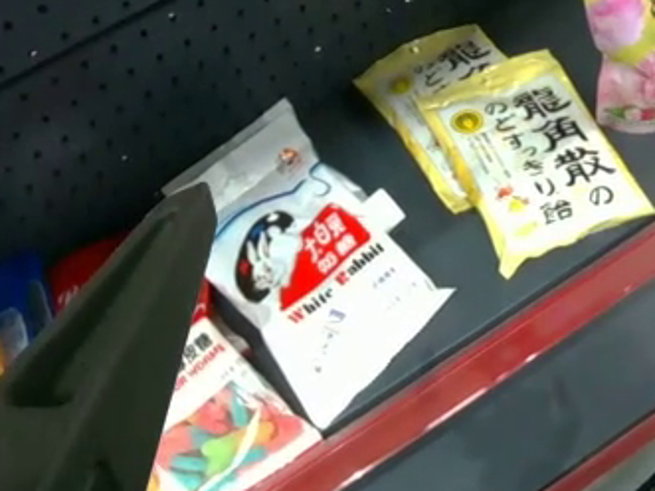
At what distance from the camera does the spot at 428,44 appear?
Maybe 0.620 metres.
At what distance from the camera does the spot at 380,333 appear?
Maybe 0.478 metres.
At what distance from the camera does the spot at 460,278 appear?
Maybe 0.499 metres.
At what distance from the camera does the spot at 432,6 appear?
Maybe 0.614 metres.
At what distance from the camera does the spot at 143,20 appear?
Maybe 0.516 metres.
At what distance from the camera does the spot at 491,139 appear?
Maybe 0.528 metres.
